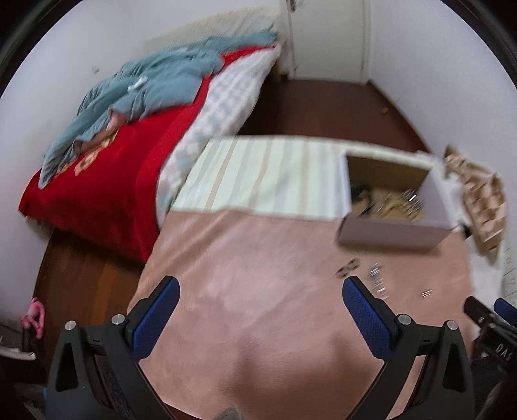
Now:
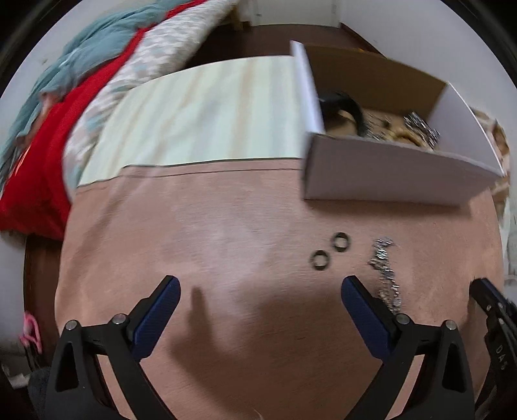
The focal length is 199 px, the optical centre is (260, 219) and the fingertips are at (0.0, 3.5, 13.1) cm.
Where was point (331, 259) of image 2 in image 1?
[347, 273]
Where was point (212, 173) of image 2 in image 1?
[287, 223]
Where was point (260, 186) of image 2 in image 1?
[314, 233]
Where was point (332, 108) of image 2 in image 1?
[356, 192]
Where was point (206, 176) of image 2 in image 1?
[283, 223]
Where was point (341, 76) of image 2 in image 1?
[364, 171]
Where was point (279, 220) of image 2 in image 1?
[322, 251]
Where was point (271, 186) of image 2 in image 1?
[320, 233]
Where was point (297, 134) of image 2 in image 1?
[334, 207]
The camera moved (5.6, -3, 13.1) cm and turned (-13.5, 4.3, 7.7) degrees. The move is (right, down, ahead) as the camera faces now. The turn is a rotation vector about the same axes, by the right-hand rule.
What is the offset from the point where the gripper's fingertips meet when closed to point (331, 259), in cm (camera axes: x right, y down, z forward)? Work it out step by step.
Match in image 1: (347, 273)
Lens distortion: too large to triangulate
Depth ≈ 12.8 cm
Right of the camera ≈ 4.9 cm
Down from the camera ≈ 2.8 cm
Offset = (right, down, depth) − fingertips = (4.9, 2.8, 12.8) − (0.0, 3.5, 13.1) = (4.9, -0.7, -0.3) cm
Is that point where the fingertips would close? maybe
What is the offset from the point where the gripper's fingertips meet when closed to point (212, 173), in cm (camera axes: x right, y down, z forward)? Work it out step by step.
Match in image 1: (287, 223)
Lens distortion: too large to triangulate
Depth ≈ 16.0 cm
Right of the camera ≈ -4.0 cm
Down from the camera ≈ -3.8 cm
Offset = (right, down, depth) − fingertips = (-4.0, -3.8, 16.0) − (0.0, 3.5, 13.1) = (-4.0, -7.3, 2.9) cm
Is that point where the fingertips would close? no
